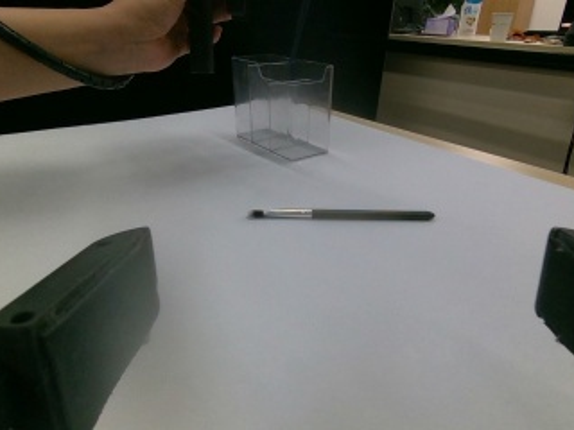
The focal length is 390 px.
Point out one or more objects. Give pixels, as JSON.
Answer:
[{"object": "clear box", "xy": [282, 106]}]

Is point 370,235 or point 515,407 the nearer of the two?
point 515,407

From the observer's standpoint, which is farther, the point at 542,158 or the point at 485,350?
the point at 542,158

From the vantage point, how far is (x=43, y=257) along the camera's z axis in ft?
0.918

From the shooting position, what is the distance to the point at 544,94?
50.10 inches

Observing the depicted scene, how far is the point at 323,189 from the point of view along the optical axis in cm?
37.5

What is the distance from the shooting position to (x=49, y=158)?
0.456 meters

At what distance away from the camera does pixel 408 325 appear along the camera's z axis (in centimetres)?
21.2

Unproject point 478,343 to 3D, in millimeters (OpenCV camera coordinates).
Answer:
(101, 68, 199)

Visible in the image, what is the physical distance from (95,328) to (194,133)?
49.9cm

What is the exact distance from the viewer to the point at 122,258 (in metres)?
0.076

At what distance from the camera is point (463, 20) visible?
1.786m

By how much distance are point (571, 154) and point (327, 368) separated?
147.0 centimetres

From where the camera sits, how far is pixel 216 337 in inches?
8.21

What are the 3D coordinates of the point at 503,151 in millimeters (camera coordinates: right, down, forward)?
(827, -243, 1439)

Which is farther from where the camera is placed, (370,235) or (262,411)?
(370,235)

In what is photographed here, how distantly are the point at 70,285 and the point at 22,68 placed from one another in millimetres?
346

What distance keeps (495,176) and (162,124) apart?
17.87 inches
